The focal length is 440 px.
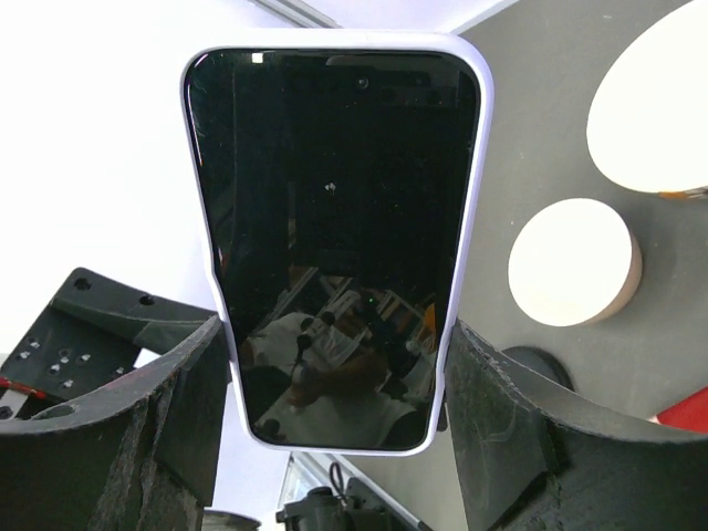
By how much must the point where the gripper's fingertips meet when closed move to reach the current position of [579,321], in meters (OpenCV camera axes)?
(0.190, 0.023, 0.208)

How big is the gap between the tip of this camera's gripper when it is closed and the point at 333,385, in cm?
2.1

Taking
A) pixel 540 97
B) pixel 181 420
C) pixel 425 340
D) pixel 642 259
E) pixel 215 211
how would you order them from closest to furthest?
pixel 181 420
pixel 215 211
pixel 425 340
pixel 642 259
pixel 540 97

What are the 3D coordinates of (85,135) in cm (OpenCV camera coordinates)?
(-40.0, -19.9, 63.9)

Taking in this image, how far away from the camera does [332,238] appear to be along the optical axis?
0.397 ft

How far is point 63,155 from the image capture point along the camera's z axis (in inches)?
24.71

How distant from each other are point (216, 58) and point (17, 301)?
0.687m

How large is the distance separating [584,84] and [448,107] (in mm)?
475

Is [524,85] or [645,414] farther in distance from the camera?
[524,85]

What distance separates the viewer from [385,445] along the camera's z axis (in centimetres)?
16.8

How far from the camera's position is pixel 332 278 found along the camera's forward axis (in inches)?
5.04

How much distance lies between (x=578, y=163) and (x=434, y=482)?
0.404 metres

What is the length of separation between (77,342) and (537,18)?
632 millimetres

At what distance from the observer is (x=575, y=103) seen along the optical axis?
481 millimetres

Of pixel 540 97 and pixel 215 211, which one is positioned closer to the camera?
pixel 215 211

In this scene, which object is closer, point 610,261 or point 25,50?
point 610,261

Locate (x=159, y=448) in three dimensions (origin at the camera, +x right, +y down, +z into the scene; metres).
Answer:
(-0.039, 0.036, 0.085)

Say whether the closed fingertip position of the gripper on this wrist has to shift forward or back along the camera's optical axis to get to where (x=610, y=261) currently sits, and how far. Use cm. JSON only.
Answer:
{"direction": "forward", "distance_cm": 20.0}

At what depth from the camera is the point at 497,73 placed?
1.980 feet

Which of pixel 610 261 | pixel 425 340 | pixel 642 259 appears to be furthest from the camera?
pixel 642 259

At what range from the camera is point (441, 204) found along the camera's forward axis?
113 mm

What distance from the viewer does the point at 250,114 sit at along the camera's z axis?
103 millimetres

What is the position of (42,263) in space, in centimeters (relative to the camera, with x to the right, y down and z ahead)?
(-45.2, -0.8, 62.2)

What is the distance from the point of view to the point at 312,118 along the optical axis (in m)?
0.103

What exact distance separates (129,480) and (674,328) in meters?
0.409

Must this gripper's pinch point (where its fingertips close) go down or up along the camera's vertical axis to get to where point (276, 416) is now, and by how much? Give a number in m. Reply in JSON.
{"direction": "down", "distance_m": 0.035}

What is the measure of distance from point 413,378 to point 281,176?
0.268ft
